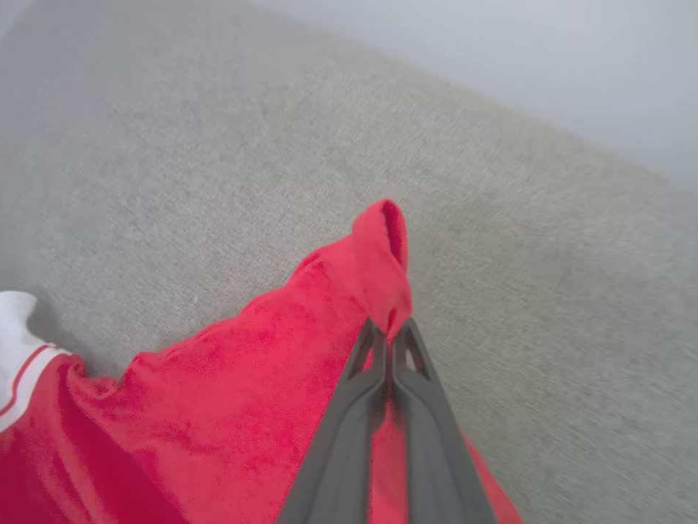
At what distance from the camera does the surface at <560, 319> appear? The camera is 18.1 centimeters from the surface at <560, 319>.
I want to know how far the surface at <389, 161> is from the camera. Maybe 22.9 centimeters.
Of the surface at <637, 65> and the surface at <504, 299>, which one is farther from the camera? Looks like the surface at <637, 65>.
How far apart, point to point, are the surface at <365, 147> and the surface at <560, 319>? That's roughly 15.7 centimeters.
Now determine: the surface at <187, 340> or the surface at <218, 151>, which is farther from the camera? The surface at <218, 151>.
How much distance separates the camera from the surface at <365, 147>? It's about 23.6 centimeters away.
